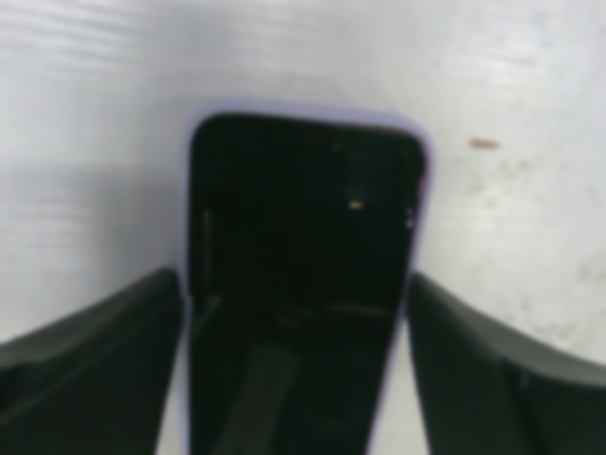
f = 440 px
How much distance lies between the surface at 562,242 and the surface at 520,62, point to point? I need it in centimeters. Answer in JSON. {"estimate_cm": 8.3}
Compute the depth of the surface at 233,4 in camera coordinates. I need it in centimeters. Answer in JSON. {"estimate_cm": 12.8}
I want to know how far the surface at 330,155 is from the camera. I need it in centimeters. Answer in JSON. {"estimate_cm": 13.2}
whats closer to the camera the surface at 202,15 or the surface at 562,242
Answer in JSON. {"estimate": "surface at 202,15"}
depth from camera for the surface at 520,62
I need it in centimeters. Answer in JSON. {"estimate_cm": 15.5}
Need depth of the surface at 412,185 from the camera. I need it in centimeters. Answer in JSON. {"estimate_cm": 13.9}
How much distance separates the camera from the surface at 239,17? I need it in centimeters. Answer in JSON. {"estimate_cm": 12.9}
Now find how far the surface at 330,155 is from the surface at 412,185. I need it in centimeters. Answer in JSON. {"estimate_cm": 2.9}
